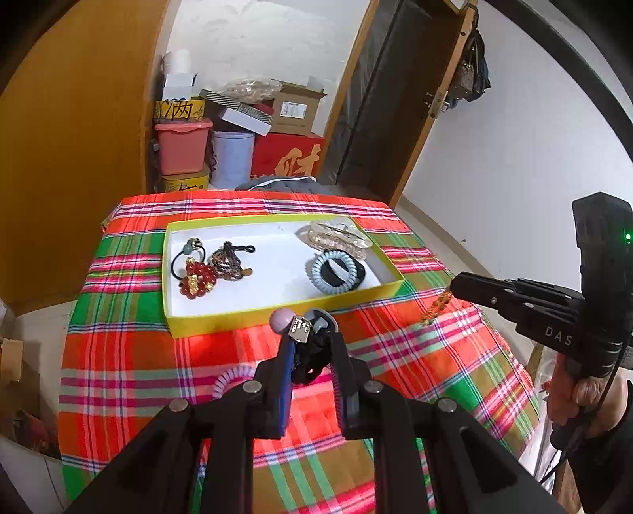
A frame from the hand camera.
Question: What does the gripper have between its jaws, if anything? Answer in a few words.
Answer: a black hair tie with ornaments

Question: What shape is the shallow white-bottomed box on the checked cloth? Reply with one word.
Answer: rectangular

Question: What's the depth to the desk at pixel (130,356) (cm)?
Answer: about 16.6 centimetres

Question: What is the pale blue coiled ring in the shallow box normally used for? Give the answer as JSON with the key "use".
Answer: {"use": "tying back hair"}

